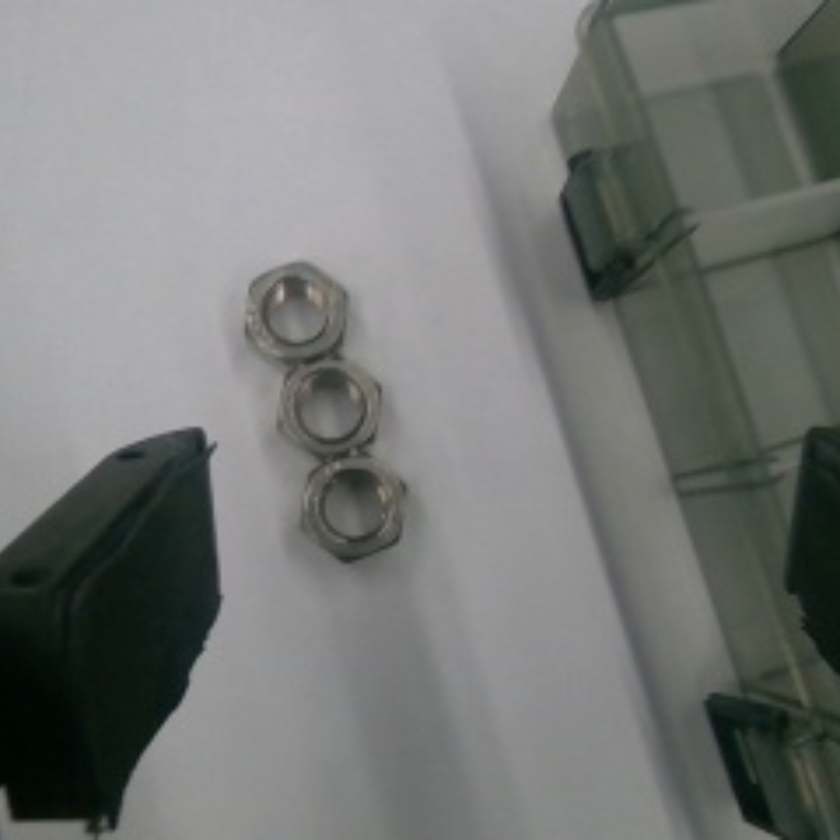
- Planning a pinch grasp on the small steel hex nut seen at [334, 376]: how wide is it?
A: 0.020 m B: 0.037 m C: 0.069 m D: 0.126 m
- A: 0.020 m
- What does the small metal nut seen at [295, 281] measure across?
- 0.020 m
